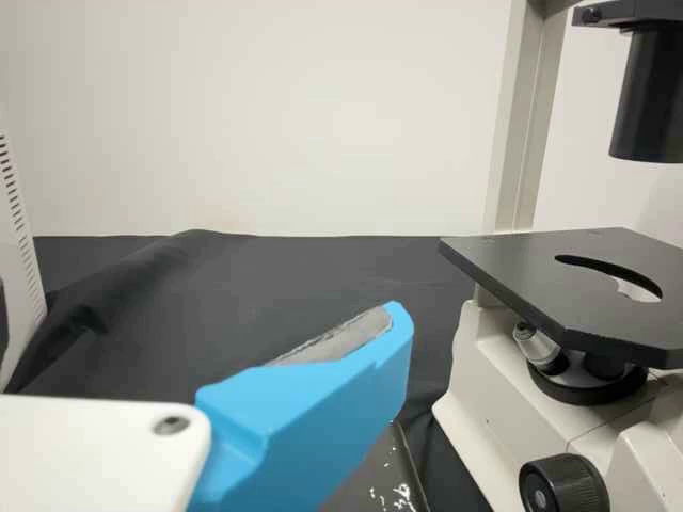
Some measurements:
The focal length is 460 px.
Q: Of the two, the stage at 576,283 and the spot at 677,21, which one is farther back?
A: The stage at 576,283.
